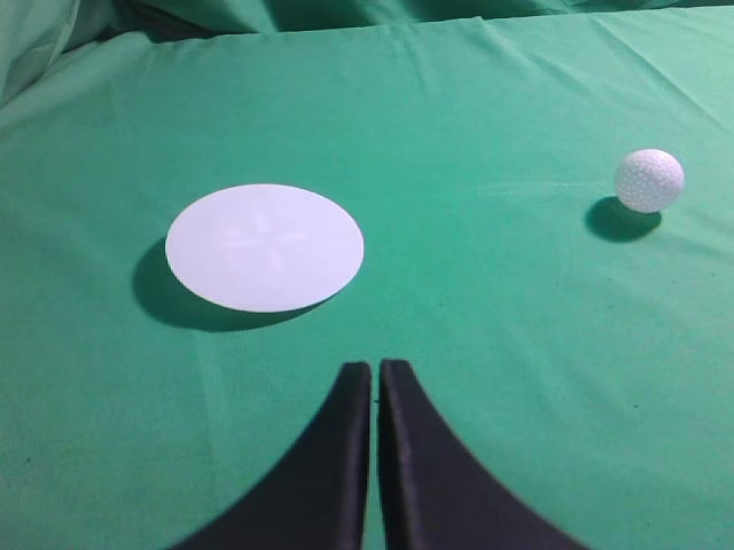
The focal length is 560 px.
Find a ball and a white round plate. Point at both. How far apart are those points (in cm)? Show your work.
Ball: pixel (650, 180), depth: about 35.1 cm
White round plate: pixel (264, 246), depth: about 35.1 cm
Gap in the image plane: about 24.3 cm
Depth gap = 35.1 - 35.1 = 0.0 cm
Total distance = sqrt(gap in the image plane^2 + depth gap^2) = sqrt(24.3^2 + 0.0^2) = 24.3 cm
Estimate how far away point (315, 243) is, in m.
0.355
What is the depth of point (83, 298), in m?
0.327
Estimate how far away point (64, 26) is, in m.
0.585
